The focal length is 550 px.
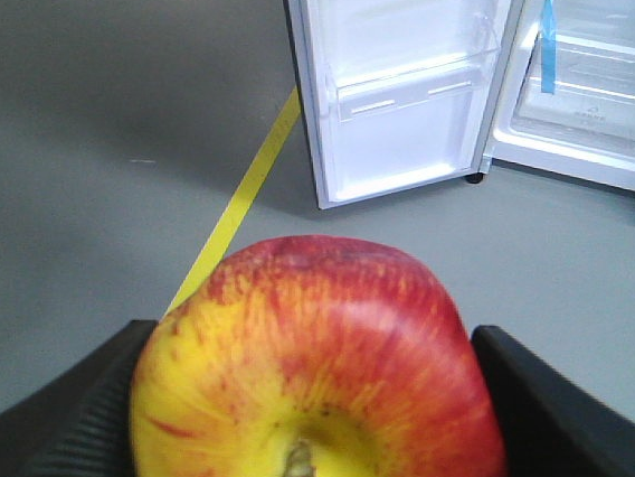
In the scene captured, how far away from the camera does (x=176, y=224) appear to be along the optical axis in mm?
1370

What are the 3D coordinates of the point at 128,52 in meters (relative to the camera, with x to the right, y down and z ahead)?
(-0.594, -0.585, 1.723)

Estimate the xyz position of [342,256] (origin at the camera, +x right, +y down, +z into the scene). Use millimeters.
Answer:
(5, 4, 108)

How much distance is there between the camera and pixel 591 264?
120.6 centimetres

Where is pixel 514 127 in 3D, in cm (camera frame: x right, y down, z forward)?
(45.9, -26.0, 128.1)

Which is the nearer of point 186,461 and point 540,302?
point 186,461

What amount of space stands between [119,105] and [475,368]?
1673 mm

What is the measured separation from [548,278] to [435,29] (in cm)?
60.4

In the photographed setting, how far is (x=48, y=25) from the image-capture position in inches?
72.24

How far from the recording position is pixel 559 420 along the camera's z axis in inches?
3.26

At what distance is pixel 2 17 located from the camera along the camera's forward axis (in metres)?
1.887

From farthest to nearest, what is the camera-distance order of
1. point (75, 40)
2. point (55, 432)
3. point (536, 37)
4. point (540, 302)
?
point (75, 40) > point (540, 302) > point (536, 37) > point (55, 432)

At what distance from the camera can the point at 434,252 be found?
125.7 centimetres

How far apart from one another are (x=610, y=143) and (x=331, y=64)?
28.09 inches

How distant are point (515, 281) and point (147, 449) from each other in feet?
3.938

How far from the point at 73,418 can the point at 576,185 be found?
4.583ft

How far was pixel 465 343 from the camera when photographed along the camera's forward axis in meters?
0.103

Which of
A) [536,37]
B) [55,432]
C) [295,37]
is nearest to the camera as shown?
[55,432]

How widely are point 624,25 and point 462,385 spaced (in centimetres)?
152.9

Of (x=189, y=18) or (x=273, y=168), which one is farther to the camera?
(x=189, y=18)

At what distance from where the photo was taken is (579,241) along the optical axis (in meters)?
1.236

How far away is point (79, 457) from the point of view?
8.4cm

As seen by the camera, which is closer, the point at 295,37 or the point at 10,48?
the point at 295,37
